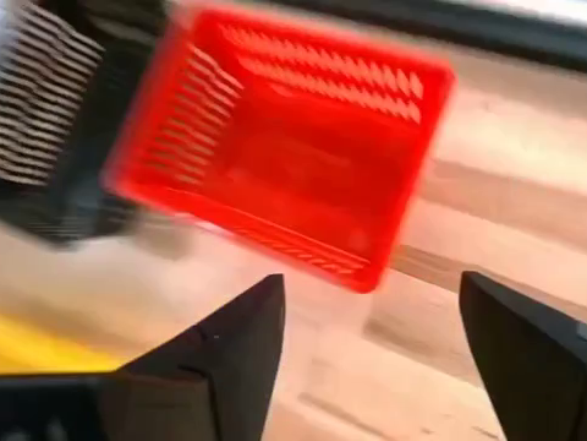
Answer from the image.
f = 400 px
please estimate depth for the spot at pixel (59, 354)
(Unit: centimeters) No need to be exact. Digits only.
27
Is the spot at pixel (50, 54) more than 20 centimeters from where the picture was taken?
yes
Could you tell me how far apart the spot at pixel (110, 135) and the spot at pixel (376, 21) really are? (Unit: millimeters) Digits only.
187
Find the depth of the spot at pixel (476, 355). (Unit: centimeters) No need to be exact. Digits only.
9
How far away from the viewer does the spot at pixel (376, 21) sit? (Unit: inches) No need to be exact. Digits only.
10
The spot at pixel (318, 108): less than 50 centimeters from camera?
yes
